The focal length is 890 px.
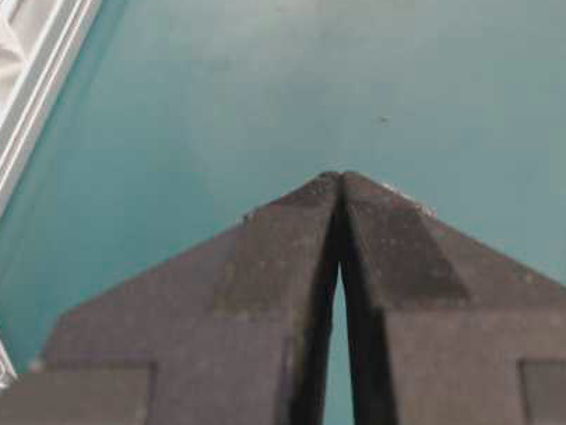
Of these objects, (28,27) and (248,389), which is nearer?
(248,389)

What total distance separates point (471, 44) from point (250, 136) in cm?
8.8

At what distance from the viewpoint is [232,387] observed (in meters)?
0.071

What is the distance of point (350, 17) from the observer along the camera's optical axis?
1.049 feet

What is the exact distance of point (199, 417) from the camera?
0.223 ft

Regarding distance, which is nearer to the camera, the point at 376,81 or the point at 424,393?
the point at 424,393

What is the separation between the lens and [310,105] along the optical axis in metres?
0.304

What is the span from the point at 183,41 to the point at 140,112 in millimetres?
32

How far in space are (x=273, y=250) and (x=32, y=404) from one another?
0.038 m

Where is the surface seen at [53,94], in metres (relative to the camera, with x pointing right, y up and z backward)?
(-0.077, 0.040, -0.300)

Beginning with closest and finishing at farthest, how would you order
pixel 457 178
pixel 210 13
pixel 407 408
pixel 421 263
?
pixel 407 408 < pixel 421 263 < pixel 457 178 < pixel 210 13

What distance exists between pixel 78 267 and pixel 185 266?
191mm

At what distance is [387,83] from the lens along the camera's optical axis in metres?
0.309

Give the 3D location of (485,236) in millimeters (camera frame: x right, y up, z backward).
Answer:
(65, -8, -286)

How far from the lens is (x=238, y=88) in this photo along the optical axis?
30.6cm

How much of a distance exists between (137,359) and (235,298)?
0.56 inches

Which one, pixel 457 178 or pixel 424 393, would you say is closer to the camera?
pixel 424 393

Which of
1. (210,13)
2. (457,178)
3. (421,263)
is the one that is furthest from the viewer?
(210,13)

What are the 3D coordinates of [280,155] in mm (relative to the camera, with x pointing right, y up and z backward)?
(-1, 19, -296)

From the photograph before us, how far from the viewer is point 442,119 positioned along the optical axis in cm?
30.3

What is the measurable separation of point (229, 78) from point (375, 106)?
0.168 ft

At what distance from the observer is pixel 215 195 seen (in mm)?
290

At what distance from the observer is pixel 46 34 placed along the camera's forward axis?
0.962ft
